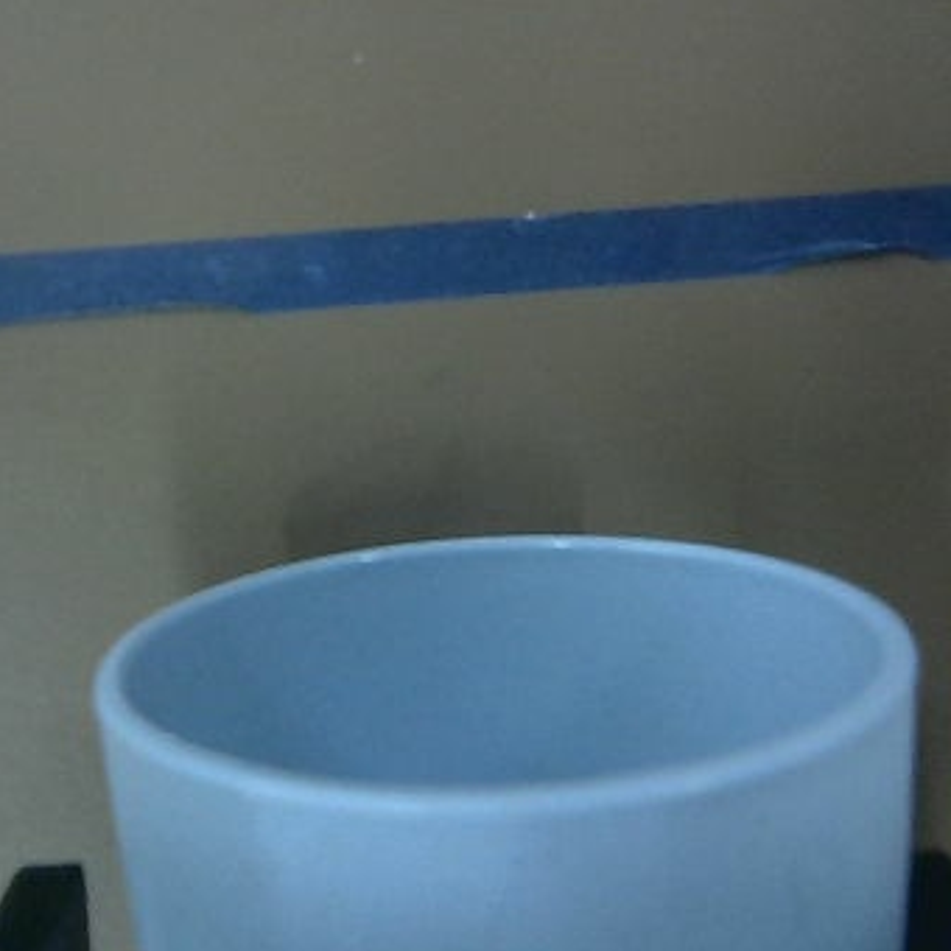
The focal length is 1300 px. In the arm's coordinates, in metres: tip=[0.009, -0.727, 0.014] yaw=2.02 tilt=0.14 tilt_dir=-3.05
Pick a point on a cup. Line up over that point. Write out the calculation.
Cup: pixel (488, 809)
Going straight down, the gripper lands at: (474, 888)
Offset right in the image ≈ -0.004 m
Offset up in the image ≈ 0.024 m
Image right, in the arm's axes = (cos(yaw), sin(yaw)) = (cos(2.02), sin(2.02)) = (-0.434, 0.901)
Image up, in the arm's axes = (-sin(yaw), cos(yaw)) = (-0.901, -0.434)
Move = offset right * image right + offset up * image up = -0.004 * (-0.434, 0.901) + 0.024 * (-0.901, -0.434) = (-0.020, -0.014) m
Target = tip + move = (0.009, -0.727) + (-0.020, -0.014) = (-0.011, -0.741) m
Distance to move = sqrt((-0.020)^2 + (-0.014)^2) = 0.024 m
Lined up before the move (within 0.02 m)? 0.024 >= 0.02, so no
